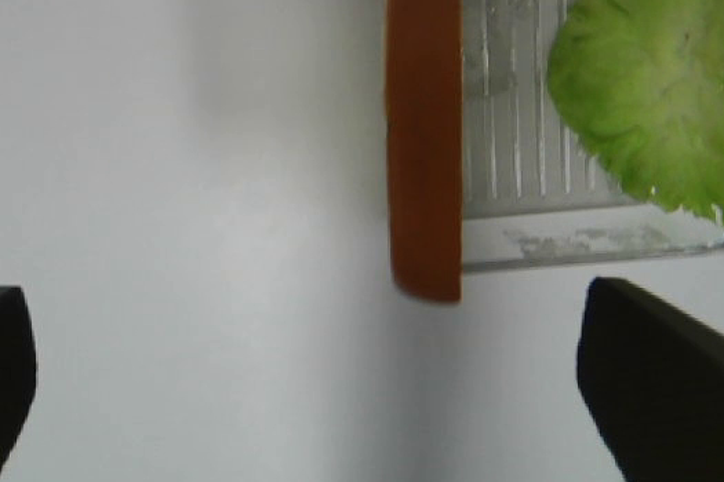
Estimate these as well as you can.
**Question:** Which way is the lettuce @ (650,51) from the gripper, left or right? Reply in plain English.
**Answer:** Looks like right.

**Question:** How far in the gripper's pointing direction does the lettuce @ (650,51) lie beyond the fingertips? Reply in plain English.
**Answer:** 181 mm along the approach axis.

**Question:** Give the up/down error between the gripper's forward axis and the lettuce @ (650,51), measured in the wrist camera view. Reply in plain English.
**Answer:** That's 10 mm up, gripper frame.

